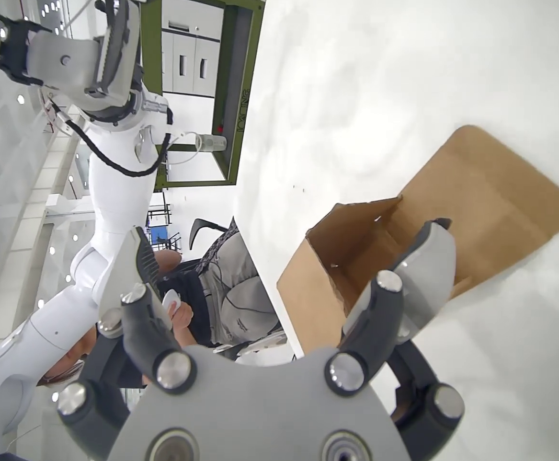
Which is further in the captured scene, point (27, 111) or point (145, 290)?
point (27, 111)

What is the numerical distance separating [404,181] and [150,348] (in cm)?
19.5

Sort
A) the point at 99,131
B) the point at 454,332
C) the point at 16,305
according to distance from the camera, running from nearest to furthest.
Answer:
the point at 454,332 < the point at 99,131 < the point at 16,305

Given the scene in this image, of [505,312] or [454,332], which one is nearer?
[505,312]

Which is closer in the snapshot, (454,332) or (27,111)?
(454,332)

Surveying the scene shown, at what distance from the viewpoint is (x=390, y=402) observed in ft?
0.788

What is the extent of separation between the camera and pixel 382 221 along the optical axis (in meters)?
0.201

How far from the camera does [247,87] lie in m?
0.725

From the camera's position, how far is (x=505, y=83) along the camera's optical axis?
0.381 feet

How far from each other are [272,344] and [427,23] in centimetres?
114.8

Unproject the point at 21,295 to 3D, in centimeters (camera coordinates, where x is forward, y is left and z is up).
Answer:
(327.4, 415.4, -107.4)

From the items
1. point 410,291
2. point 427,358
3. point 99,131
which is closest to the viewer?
point 410,291

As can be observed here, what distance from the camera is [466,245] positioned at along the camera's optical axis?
5.81 inches

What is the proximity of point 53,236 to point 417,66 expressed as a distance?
19.688ft

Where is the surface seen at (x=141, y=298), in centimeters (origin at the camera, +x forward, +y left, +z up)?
(7.8, 4.9, -2.4)

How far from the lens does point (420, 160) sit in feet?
0.553

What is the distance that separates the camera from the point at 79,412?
0.057 metres

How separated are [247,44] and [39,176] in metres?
6.071

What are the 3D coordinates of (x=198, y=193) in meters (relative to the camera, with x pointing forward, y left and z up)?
(3.466, 1.303, 0.567)

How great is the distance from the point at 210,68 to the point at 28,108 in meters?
6.180

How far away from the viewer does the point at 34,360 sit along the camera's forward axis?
0.361 meters

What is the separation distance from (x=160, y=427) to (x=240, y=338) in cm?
81.3

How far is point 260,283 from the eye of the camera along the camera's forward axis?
28.07 inches
